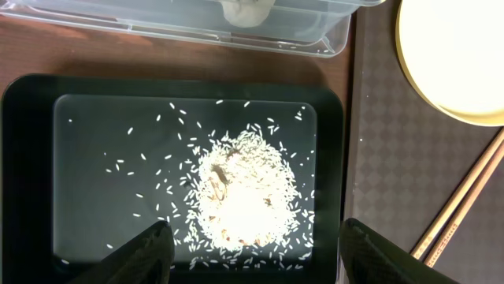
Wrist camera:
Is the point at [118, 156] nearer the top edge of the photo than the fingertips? Yes.
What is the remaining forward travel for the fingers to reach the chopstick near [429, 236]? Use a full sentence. The chopstick near [429, 236] lies ahead of the gripper tips, along the gripper axis, by 121 mm.
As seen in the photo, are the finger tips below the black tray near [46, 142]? Yes.
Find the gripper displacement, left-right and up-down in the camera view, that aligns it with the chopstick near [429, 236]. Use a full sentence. Pointing the fingers straight at the chopstick near [429, 236] calls for a shift of 181 mm right and 128 mm down.
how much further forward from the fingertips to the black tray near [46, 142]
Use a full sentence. The fingertips would draw even with the black tray after a forward move of 132 mm.
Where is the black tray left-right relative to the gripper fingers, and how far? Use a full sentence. Lining my fingers up with the black tray takes a sideways move of 185 mm left.
